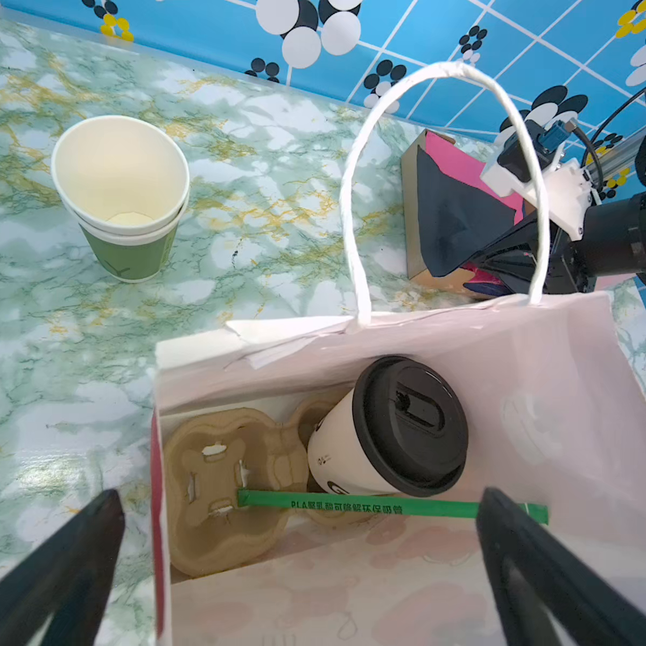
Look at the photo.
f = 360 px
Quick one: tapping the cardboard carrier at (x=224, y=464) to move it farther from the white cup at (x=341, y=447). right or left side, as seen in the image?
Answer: Right.
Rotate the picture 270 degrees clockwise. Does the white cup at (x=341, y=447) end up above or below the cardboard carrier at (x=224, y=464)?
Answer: Above.
